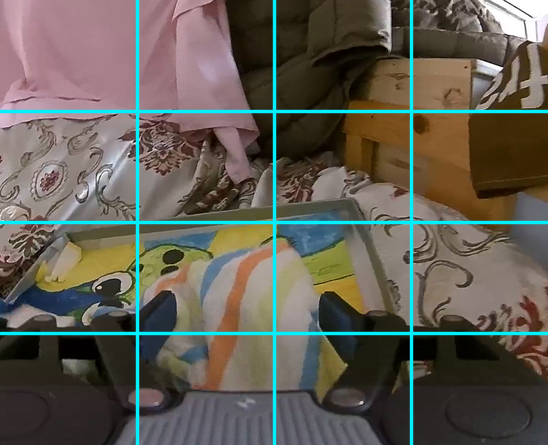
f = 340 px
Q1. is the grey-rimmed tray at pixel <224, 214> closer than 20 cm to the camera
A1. No

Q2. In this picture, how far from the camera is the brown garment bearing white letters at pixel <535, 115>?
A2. ~22 cm

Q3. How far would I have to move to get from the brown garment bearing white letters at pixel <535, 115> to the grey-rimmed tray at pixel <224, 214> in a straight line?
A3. ~33 cm

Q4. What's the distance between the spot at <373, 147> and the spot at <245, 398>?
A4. ~51 cm

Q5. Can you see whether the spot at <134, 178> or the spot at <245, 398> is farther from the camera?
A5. The spot at <134, 178>

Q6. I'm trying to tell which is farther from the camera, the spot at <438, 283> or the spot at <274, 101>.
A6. The spot at <274, 101>

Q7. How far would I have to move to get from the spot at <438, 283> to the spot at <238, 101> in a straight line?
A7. ~45 cm

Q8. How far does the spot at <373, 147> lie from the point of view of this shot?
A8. ~52 cm

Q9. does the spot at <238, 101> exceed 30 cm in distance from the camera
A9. Yes

